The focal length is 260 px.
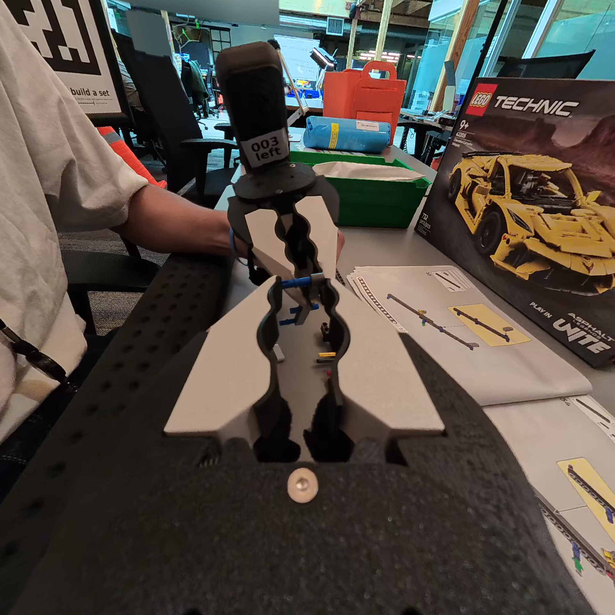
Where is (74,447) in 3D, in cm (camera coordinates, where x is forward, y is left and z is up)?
(18.9, 17.1, -10.2)

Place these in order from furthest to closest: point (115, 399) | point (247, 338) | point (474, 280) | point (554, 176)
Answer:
point (474, 280) > point (554, 176) > point (115, 399) > point (247, 338)

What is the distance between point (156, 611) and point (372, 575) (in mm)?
32

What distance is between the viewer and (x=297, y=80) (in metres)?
4.52

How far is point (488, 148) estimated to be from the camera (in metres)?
0.40

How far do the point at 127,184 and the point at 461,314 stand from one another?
1.656 ft

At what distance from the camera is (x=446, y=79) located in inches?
108.16

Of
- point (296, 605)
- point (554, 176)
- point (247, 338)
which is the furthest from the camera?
point (554, 176)

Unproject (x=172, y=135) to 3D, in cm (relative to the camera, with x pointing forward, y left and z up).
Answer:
(113.0, 59.1, 75.4)

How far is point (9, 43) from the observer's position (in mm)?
242

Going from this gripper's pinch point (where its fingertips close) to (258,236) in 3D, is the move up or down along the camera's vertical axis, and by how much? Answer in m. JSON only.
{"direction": "up", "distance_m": 0.037}

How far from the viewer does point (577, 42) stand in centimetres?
355.6

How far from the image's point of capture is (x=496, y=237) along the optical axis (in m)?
0.41

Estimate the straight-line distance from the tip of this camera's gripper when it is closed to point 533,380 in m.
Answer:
0.29

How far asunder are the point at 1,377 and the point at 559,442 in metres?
0.50

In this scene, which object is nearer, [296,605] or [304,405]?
[296,605]

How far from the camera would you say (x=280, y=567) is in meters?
0.04

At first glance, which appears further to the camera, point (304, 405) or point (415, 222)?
point (415, 222)

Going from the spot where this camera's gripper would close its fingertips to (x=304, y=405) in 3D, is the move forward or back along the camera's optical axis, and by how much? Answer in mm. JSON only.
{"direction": "forward", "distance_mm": 98}

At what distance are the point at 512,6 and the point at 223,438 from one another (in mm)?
7357

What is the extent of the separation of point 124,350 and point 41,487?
0.374 ft

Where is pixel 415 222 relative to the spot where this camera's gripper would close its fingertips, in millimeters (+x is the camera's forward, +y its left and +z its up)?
(470, -262, 190)

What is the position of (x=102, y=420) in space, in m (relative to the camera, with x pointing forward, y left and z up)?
(0.204, 0.162, -0.090)

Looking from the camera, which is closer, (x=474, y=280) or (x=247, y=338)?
(x=247, y=338)

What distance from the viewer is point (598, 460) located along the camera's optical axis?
22.9 centimetres

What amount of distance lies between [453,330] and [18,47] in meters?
0.56

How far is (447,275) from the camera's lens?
448mm
